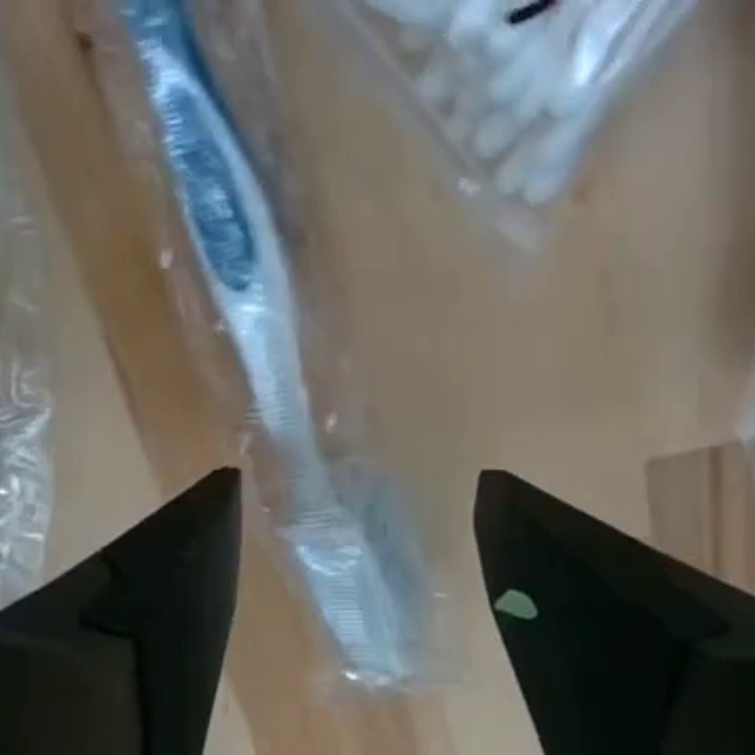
The toothbrush @ 359,563 is located 1.2 inches from the end effector's fingertips.
